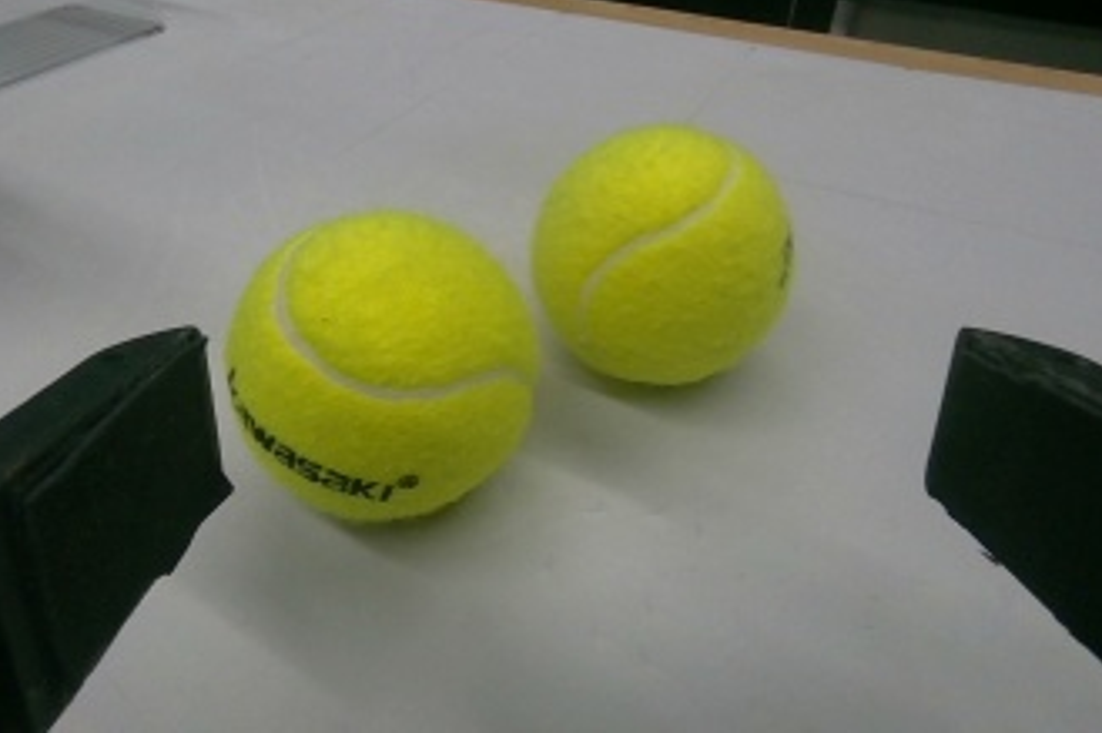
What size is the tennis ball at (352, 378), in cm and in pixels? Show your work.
Actual size ≈ 6.0 cm
Opposite edges: (244, 433), (520, 295)
Size in the image = √((520 − 244)² + (433 − 295)²) = 309 px
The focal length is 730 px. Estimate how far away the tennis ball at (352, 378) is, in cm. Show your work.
Distance = focal length × actual size / size in the image = 730 × 6.0 / 309 = 14.2 cm
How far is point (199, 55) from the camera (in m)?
0.40
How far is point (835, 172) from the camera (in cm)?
29.1
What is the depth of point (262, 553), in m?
0.16
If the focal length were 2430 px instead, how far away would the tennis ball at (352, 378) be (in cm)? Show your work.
Distance = focal length × actual size / size in the image = 2430 × 6.0 / 309 = 47.2 cm
